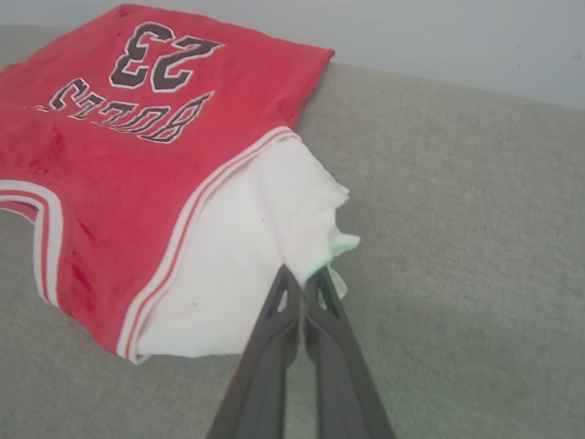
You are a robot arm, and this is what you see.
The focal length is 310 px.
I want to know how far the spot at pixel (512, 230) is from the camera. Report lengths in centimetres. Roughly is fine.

20 cm

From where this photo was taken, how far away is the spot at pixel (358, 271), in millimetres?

197 mm

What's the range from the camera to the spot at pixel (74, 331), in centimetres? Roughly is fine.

20 cm

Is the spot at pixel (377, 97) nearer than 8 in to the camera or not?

no

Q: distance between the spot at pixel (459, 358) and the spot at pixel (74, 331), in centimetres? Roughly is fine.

23 cm

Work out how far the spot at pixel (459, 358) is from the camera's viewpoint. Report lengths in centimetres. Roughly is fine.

17 cm

